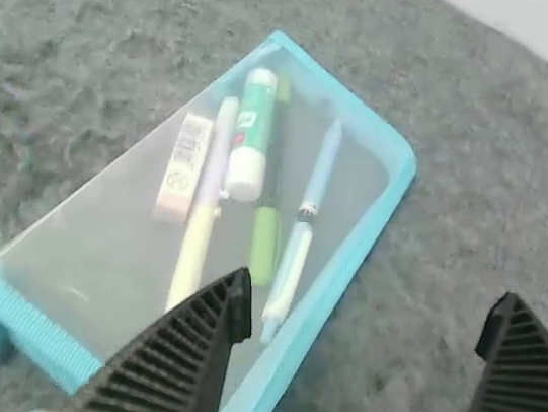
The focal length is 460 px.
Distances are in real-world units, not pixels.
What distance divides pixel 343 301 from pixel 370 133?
0.119m

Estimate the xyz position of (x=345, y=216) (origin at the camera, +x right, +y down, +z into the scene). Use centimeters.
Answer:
(4.2, 0.6, 26.3)

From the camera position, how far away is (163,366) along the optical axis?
0.092 m

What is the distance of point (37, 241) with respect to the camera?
21.0 centimetres

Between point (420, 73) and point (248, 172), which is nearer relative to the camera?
point (248, 172)

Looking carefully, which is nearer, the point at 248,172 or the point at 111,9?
the point at 248,172

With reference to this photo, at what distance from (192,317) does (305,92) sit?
22.4 centimetres

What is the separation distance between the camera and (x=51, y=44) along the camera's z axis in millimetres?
266

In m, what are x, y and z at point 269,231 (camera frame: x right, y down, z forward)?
(-0.002, 0.014, 0.244)

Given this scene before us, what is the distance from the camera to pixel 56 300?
20.0 cm

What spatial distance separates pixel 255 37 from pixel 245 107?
0.066m

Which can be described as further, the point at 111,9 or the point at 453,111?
the point at 453,111

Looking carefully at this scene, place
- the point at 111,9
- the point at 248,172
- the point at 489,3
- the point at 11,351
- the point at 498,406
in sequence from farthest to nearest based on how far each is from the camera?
the point at 489,3 → the point at 111,9 → the point at 248,172 → the point at 11,351 → the point at 498,406

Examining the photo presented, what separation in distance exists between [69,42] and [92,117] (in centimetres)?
5.6

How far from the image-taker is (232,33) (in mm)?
310

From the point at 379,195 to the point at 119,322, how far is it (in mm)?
162

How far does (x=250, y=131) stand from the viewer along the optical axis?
270 millimetres

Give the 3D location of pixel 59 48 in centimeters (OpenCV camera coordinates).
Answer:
(-12.2, -8.9, 26.6)

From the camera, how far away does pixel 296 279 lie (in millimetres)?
234

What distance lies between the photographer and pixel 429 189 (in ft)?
0.954

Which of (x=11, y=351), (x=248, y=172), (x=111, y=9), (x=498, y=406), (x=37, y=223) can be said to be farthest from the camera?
(x=111, y=9)

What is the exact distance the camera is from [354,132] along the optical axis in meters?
0.296

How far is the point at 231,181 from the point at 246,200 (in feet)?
0.045
